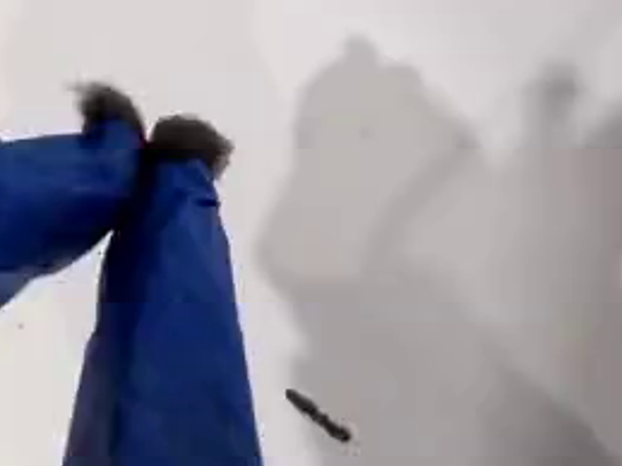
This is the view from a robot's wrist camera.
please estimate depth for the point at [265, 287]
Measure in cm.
It's 24.7 cm away.
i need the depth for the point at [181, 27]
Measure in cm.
It's 26.1 cm away.
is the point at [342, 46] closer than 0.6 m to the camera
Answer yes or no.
yes
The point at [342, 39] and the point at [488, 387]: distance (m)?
They're about 0.073 m apart.
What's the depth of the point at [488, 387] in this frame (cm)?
21.8 cm from the camera.
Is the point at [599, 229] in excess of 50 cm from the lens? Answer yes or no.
no
